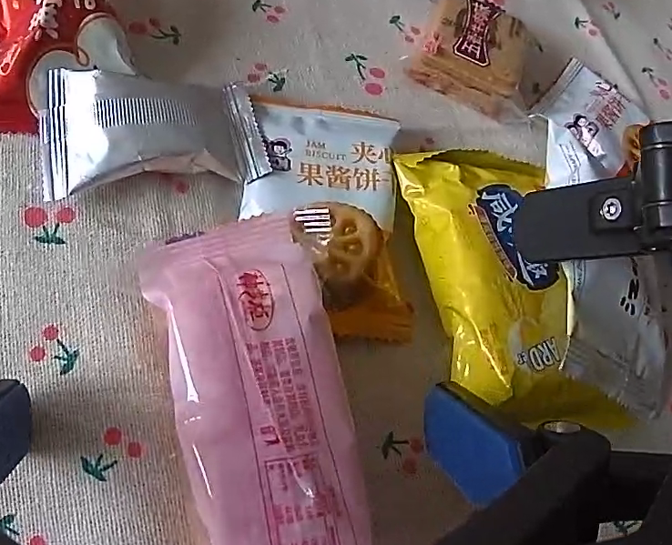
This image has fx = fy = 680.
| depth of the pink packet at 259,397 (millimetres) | 137 |
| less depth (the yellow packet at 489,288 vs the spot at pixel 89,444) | spot at pixel 89,444 |
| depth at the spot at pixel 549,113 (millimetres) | 239 |
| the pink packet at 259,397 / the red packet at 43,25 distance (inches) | 4.7 |
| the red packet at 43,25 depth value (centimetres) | 16.6 |
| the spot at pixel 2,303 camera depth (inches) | 6.1 |
